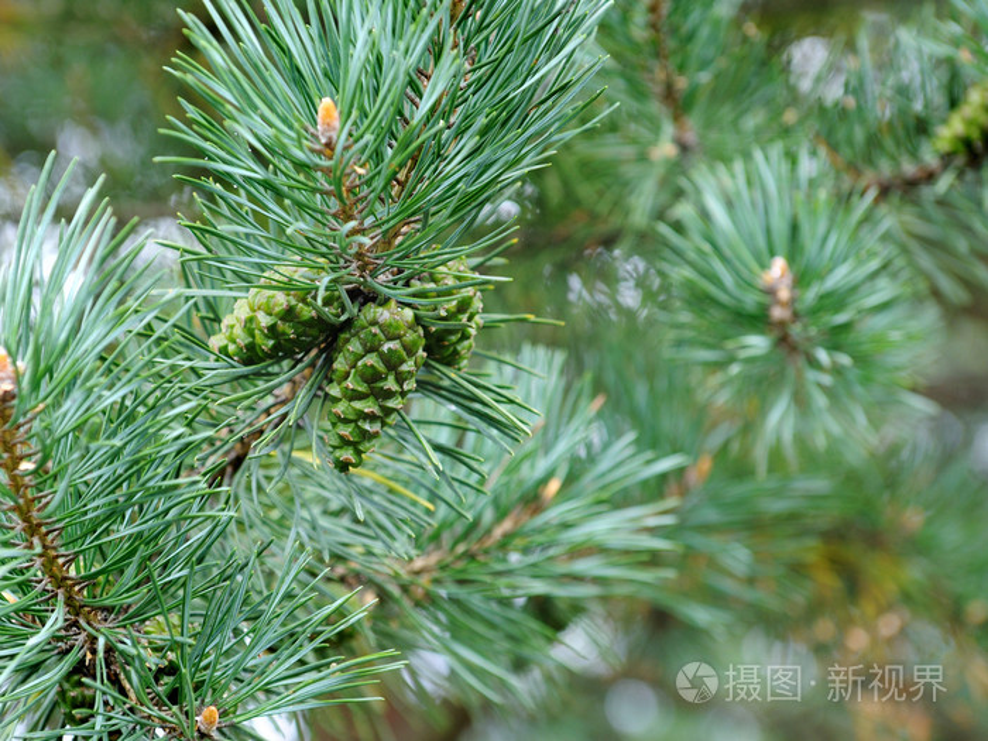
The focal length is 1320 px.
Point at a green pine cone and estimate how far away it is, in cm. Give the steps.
Position in the image: (371, 378)
Endpoints: (340, 470), (397, 304)
Span in pixels = √((397 − 340)² + (470 − 304)²) = 176 px
Real span ≈ 4.3 cm
Distance = focal length × real span ÷ span in pixels = 1320 × 4.3 ÷ 176 = 32.2 cm
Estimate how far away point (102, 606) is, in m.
0.319
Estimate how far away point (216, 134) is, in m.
0.310
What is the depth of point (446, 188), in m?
0.317
